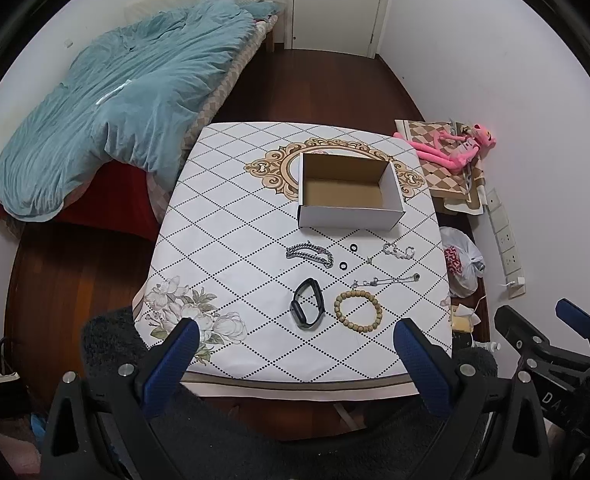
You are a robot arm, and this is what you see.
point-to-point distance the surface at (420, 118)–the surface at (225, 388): 1.733 m
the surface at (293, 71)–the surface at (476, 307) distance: 1.989 m
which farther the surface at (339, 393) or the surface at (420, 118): the surface at (420, 118)
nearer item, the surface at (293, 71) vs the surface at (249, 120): the surface at (249, 120)
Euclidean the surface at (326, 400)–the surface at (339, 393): 0.023 m
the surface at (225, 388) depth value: 0.312 m
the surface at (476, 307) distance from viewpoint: 0.727 m
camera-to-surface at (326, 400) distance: 0.312 m
